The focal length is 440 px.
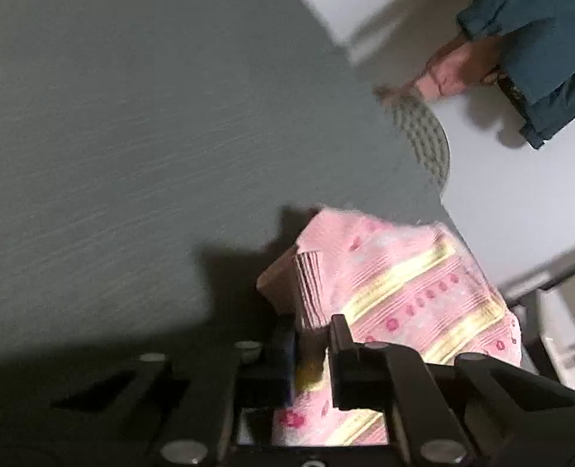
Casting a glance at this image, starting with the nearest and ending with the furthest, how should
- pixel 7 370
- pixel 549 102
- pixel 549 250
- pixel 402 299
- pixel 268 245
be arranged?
pixel 7 370
pixel 268 245
pixel 402 299
pixel 549 102
pixel 549 250

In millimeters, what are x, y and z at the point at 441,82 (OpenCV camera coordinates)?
(443, -438, 1172)

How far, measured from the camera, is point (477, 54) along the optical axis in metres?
1.09

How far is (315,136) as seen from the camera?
0.29 m

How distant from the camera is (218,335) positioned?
0.15 metres

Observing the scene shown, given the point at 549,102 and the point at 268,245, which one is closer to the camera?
the point at 268,245

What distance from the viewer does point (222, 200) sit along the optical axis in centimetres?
18.8

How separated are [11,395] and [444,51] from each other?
1.35m

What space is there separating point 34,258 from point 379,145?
0.33 meters

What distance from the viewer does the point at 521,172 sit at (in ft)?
4.58

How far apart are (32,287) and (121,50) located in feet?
0.41

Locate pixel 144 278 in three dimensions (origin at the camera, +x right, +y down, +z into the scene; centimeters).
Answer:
(-4.7, 1.5, 13.8)

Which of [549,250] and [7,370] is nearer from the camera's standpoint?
[7,370]

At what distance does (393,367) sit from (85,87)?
14.9 centimetres

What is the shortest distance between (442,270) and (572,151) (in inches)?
54.29

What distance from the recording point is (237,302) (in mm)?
166

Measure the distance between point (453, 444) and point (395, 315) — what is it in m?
0.17

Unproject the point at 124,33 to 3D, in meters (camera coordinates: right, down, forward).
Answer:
(-0.080, -0.095, 0.187)

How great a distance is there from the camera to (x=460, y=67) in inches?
44.58

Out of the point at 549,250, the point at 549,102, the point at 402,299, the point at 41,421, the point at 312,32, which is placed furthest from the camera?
the point at 549,250

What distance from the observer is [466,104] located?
56.44 inches

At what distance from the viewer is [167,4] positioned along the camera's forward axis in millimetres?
229

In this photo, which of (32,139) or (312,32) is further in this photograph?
(312,32)
